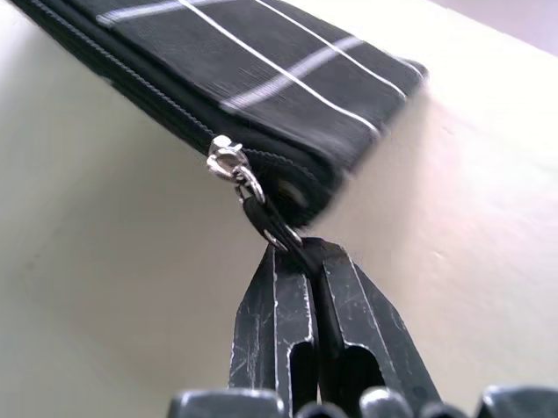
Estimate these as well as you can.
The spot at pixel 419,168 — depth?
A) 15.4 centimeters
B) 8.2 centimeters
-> A
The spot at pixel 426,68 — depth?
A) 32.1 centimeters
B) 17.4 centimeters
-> B
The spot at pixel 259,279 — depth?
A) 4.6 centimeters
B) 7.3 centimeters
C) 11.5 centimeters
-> B
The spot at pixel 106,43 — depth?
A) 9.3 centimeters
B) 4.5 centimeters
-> A
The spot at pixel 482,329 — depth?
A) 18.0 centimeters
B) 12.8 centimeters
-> B
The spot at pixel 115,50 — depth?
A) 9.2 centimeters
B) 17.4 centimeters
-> A
